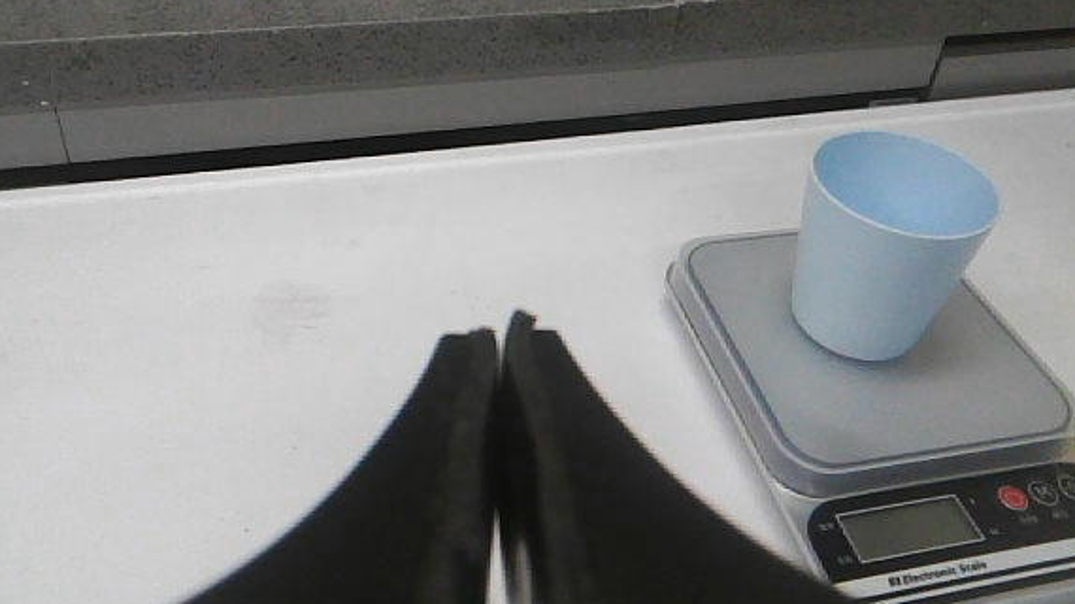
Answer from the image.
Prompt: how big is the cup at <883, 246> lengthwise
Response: 102 mm

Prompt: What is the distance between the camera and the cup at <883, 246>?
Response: 370 mm

